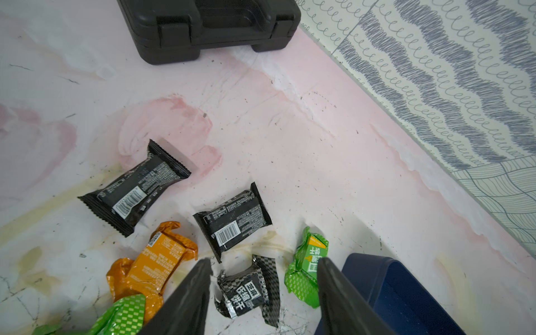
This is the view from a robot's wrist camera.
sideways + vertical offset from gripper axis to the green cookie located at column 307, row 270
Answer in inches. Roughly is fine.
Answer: 2 inches right, 5 inches down.
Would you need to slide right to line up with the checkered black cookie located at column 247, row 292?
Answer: No.
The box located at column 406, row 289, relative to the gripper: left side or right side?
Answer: Right.
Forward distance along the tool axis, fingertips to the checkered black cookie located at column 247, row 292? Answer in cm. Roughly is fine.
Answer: 5 centimetres.
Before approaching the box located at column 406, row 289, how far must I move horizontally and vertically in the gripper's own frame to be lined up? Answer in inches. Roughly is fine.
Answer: 8 inches right, 7 inches down.
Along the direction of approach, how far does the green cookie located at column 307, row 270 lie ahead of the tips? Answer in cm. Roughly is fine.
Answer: 8 centimetres.
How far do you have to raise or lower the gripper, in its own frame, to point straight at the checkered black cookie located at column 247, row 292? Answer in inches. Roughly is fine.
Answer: 4 inches down.
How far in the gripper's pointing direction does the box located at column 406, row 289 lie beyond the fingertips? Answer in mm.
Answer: 98 millimetres.
